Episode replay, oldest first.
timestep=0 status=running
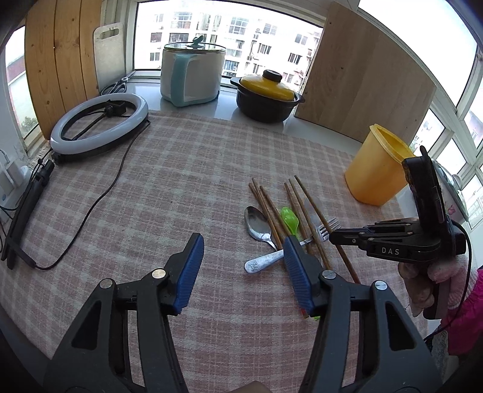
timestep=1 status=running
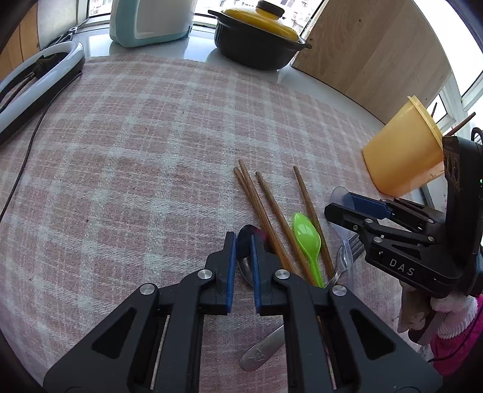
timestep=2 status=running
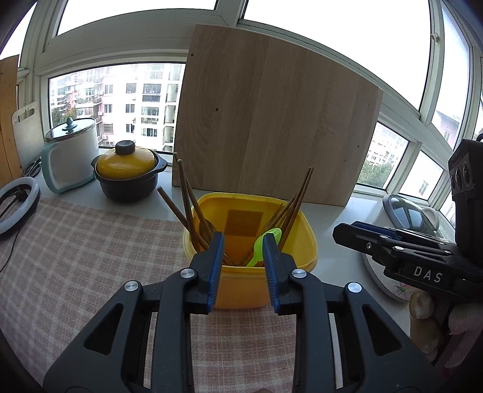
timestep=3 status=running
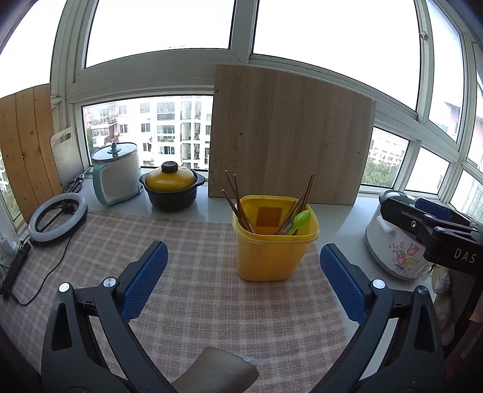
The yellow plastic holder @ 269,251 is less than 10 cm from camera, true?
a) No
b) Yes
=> a
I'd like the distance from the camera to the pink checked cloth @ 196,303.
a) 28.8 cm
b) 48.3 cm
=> a
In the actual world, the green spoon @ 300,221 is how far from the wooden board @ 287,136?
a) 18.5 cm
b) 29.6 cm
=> b
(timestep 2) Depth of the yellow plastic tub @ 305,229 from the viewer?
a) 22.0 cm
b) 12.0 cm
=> a
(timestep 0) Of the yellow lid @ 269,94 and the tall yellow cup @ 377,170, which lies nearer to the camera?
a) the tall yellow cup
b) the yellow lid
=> a
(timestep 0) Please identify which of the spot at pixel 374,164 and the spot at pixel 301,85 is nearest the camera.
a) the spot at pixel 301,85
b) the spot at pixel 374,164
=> b
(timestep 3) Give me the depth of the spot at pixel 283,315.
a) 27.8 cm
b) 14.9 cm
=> a
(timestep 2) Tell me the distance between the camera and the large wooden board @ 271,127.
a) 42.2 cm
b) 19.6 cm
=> a
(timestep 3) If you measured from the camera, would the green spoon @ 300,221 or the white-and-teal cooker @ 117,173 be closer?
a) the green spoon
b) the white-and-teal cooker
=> a
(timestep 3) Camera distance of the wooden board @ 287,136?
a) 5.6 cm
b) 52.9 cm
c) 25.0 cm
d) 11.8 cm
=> b
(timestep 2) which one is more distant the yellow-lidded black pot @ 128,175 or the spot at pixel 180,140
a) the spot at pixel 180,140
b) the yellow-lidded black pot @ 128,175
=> a
